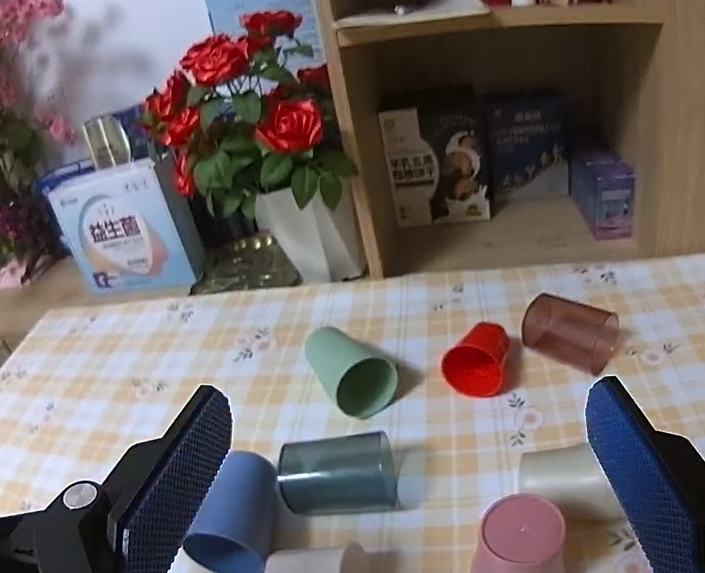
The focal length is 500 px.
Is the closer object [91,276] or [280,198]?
[280,198]

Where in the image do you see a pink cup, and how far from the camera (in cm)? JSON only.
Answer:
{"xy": [518, 558], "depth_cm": 25.2}

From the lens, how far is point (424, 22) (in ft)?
1.666

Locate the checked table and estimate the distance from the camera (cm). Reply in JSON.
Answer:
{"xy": [155, 371], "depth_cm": 66.0}

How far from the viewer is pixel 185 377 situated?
0.637 meters

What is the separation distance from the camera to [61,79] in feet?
3.340

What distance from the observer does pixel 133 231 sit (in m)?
0.863

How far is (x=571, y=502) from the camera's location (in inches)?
13.20

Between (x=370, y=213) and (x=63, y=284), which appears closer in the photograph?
(x=370, y=213)

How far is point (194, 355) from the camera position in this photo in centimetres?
67.5

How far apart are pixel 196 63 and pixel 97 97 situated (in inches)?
26.41

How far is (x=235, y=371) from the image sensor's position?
62.9 centimetres

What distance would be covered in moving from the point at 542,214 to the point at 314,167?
0.469 m

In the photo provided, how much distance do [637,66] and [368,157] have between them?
1.383ft

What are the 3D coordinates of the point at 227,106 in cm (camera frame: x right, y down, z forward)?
(-15.7, -21.7, 56.9)

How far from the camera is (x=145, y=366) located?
2.208 ft

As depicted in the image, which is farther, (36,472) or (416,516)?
(36,472)

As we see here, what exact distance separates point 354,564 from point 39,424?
0.524 metres

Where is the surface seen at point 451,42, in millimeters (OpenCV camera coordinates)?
(179, -461, 846)
